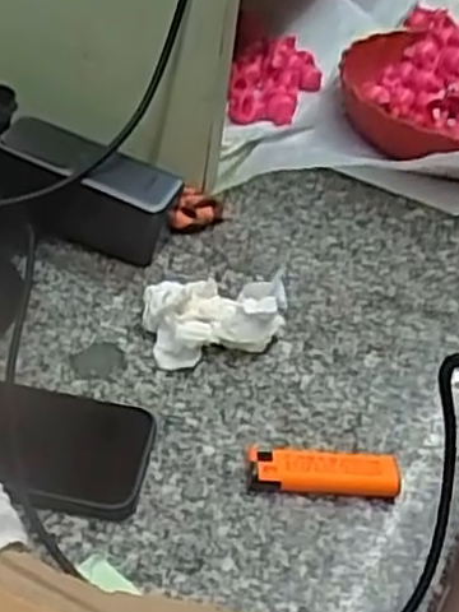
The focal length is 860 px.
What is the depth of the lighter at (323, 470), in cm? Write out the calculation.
Endpoints: (248, 467), (400, 478)
Actual size ≈ 8.5 cm
Size in the image = √((400 - 248)² + (478 - 467)²) = 152 px
Depth = focal length · actual size / size in the image = 860 · 8.5 / 152 = 48.1 cm
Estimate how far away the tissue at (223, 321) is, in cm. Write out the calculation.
Endpoints: (141, 323), (286, 310)
Actual size ≈ 9.3 cm
Size in the image = √((286 - 141)² + (323 - 310)²) = 146 px
Depth = focal length · actual size / size in the image = 860 · 9.3 / 146 = 54.8 cm
